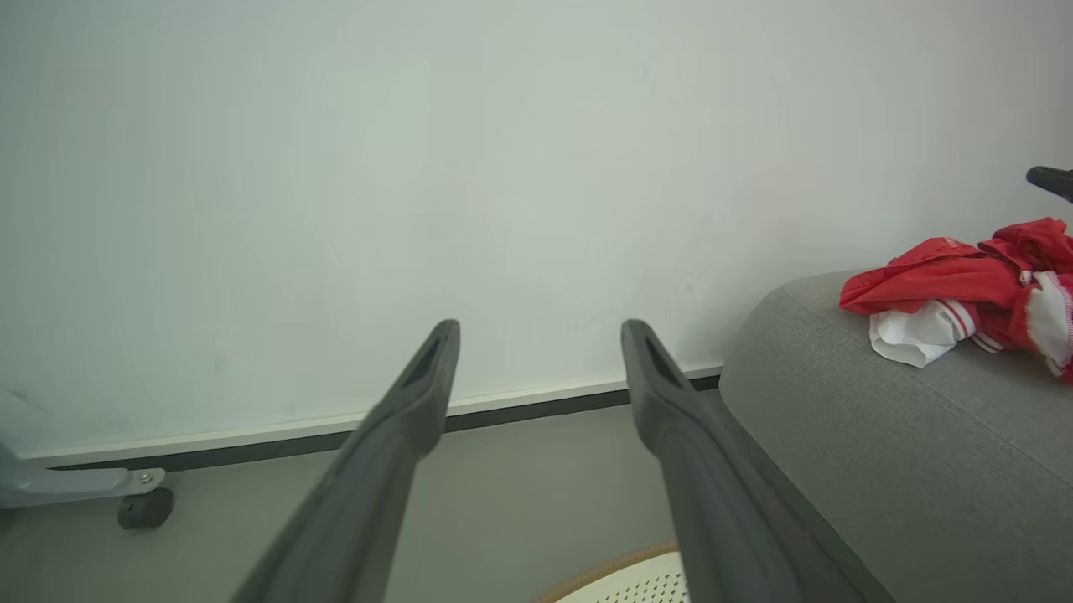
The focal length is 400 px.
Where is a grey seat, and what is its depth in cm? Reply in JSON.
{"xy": [922, 453], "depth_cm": 40.2}
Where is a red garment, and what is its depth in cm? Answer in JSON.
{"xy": [936, 277], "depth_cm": 42.3}
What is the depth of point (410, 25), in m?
0.43
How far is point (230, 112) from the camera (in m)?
0.42
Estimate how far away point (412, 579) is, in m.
0.52
